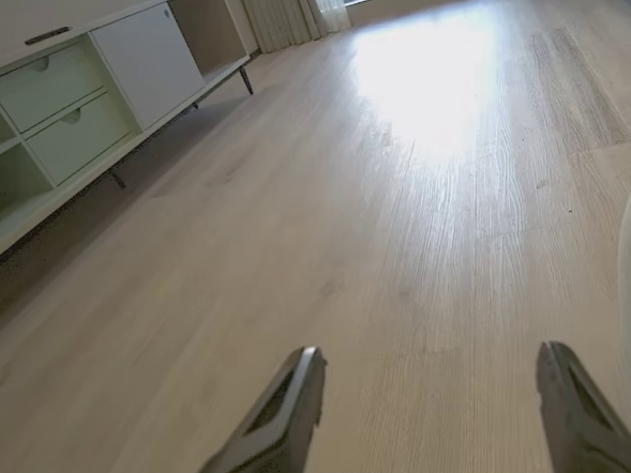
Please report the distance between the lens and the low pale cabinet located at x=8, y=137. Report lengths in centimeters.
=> 144.5 cm
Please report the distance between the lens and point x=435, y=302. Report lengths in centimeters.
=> 84.4 cm
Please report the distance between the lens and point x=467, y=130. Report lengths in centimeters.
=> 140.2 cm
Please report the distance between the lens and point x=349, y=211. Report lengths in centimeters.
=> 123.5 cm
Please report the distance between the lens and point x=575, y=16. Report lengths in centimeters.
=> 198.4 cm
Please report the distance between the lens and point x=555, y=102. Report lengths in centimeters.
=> 136.3 cm
